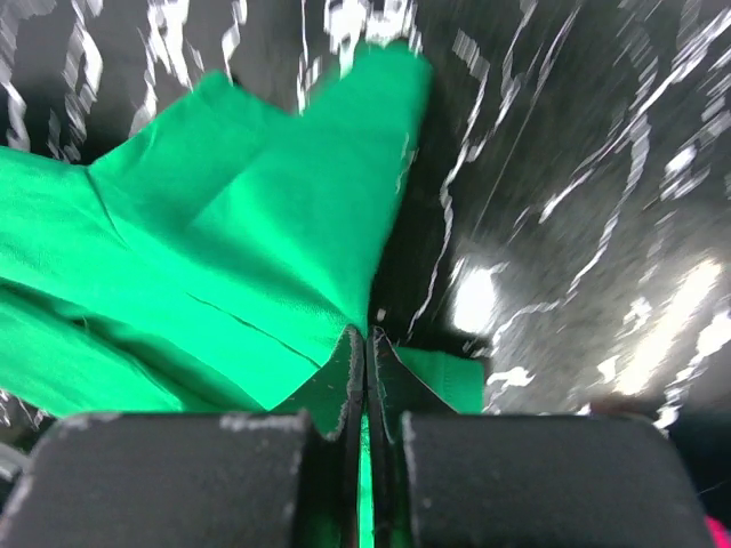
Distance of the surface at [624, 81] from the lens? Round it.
19 centimeters, roughly.
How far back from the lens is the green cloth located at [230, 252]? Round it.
I'd say 21 centimeters.
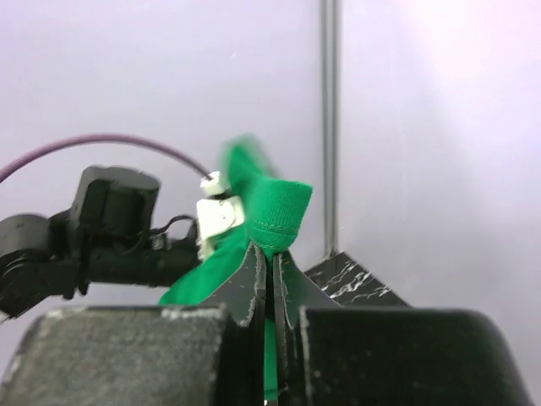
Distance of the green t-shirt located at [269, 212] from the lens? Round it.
12 centimeters, roughly.
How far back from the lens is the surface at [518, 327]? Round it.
I'd say 57 centimeters.
